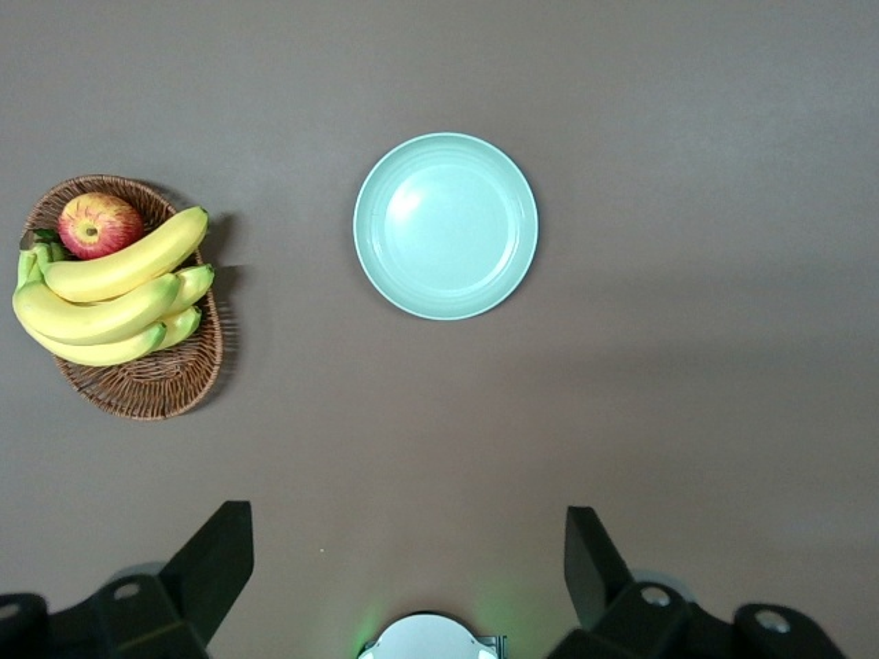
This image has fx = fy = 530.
Q: With the gripper camera fixed, should the brown wicker basket @ [160, 385] be shifted right or left to centre it horizontally?
A: right
Q: Moving the plate @ [447, 209] toward the brown wicker basket @ [160, 385]: is that a move to the left or to the right in this view?
A: left
Q: The plate @ [447, 209] won't move. To reach it, does the brown wicker basket @ [160, 385] go up or down in the image?
A: up
